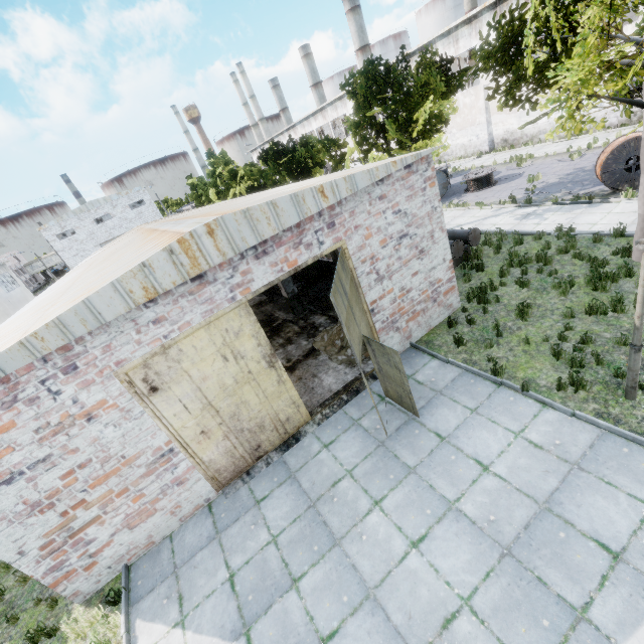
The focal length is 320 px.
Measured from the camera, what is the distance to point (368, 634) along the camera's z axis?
15.8ft

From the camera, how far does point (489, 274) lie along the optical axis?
12.0 metres

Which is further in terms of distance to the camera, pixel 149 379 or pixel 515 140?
pixel 515 140

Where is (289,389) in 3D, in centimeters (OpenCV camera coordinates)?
(-84, 174, 826)

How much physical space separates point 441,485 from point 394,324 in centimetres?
456

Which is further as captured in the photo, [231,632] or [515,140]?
[515,140]

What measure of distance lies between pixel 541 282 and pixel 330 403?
7846mm

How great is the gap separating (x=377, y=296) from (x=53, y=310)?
7343 mm

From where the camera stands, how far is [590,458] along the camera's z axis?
18.7 feet

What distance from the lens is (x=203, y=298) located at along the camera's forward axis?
6645 millimetres

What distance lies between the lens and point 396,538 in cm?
574

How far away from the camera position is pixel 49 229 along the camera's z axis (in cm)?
5544

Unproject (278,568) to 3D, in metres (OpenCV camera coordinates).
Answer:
(-0.82, 4.64, 6.07)

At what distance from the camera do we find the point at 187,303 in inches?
256

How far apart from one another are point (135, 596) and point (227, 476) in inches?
107

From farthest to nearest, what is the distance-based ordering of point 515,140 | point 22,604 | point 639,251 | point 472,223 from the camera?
1. point 515,140
2. point 472,223
3. point 639,251
4. point 22,604

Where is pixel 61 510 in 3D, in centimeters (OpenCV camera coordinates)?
(-509, 369, 630)

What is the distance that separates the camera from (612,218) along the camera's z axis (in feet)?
39.5

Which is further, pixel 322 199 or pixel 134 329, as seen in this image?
pixel 322 199

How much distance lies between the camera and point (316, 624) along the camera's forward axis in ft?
16.9

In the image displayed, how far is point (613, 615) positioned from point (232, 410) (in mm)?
6989

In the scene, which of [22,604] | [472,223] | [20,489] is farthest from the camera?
[472,223]

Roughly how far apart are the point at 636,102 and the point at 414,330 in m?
7.70
